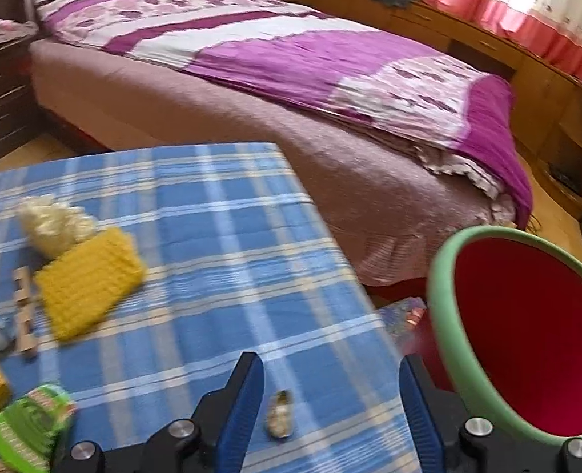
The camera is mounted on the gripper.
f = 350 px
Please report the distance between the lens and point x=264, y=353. Depth: 222 mm.
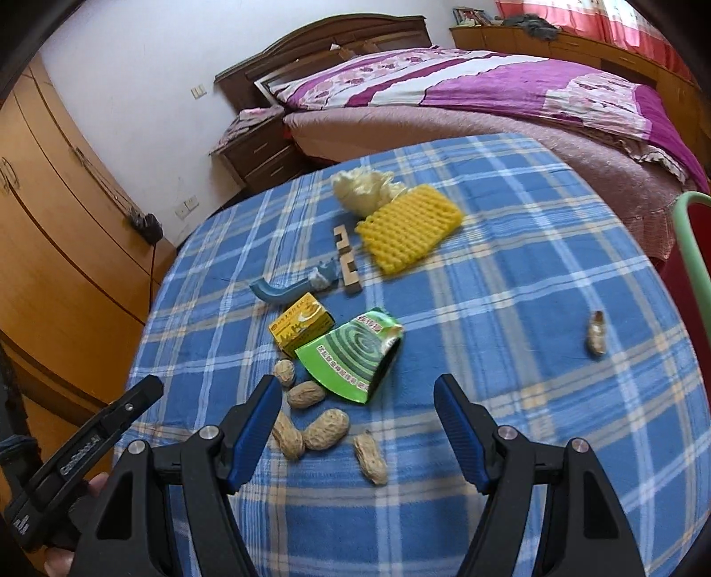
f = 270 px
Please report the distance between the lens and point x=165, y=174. Depth: 1320 mm.
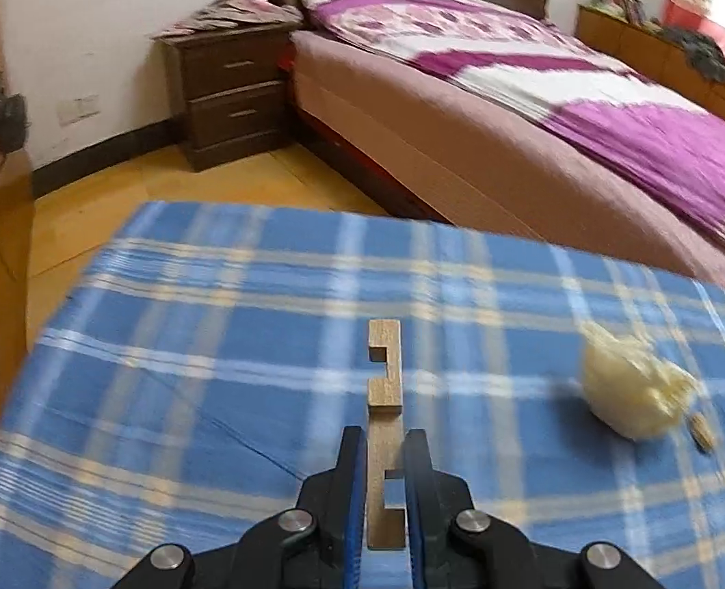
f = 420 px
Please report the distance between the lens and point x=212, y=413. Depth: 181 mm.
